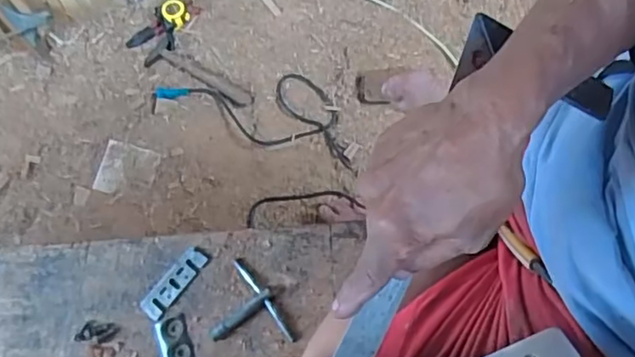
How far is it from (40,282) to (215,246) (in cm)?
19.5

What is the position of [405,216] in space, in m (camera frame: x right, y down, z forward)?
(0.050, 0.021, 0.336)

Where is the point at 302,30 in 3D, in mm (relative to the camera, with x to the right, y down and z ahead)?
(-34, -355, 1430)

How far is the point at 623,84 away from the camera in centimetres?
47.0

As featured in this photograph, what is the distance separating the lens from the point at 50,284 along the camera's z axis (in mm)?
692

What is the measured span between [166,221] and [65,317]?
0.70 metres

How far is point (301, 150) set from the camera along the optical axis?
134.7 centimetres

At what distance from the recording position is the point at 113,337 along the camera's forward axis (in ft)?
2.17

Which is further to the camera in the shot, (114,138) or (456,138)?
(114,138)

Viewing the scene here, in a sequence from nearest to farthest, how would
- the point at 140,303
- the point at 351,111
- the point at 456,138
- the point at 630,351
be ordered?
the point at 456,138, the point at 630,351, the point at 140,303, the point at 351,111

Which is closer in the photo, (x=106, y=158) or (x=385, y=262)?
(x=385, y=262)

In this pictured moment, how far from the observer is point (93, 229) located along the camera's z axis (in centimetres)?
139.4

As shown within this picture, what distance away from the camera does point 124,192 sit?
1406mm

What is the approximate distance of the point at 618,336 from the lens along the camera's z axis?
0.43 metres

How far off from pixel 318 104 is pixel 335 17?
9.19 inches

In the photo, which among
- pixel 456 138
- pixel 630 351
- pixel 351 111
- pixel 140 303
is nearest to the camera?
pixel 456 138

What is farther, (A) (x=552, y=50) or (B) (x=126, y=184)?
(B) (x=126, y=184)

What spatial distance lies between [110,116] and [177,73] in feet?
0.58

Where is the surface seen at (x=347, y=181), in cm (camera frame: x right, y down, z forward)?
(6.8, 0.6, 130.7)

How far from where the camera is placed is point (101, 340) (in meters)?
0.66

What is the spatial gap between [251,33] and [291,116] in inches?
9.32

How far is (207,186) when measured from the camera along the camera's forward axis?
54.24 inches

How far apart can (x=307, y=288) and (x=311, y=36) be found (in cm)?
90.9
